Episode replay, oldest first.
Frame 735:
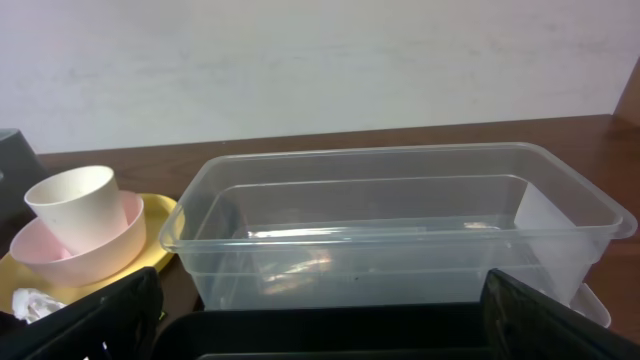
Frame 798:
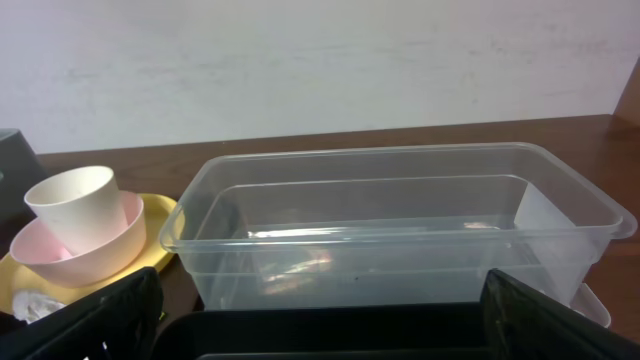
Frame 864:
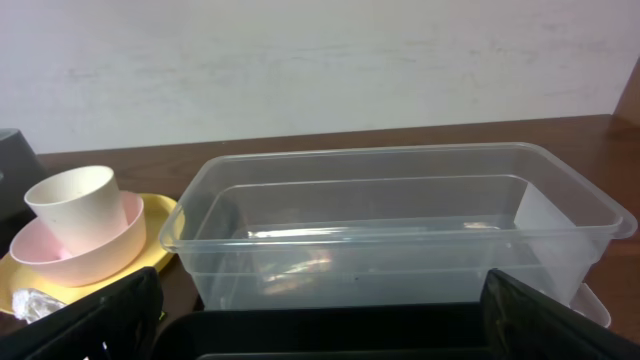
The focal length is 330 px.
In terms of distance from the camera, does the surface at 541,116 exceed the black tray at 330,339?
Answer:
yes
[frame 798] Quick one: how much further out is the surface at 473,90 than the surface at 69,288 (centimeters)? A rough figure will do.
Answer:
29 cm
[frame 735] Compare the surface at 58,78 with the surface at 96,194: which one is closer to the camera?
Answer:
the surface at 96,194
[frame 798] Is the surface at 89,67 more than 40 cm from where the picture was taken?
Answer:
yes
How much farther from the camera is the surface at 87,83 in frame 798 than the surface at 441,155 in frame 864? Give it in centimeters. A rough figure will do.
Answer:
26 cm
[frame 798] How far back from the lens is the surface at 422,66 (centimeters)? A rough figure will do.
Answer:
58 cm
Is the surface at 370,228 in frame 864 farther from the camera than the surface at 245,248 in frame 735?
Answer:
yes
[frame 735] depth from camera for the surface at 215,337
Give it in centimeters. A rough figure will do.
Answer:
24 cm
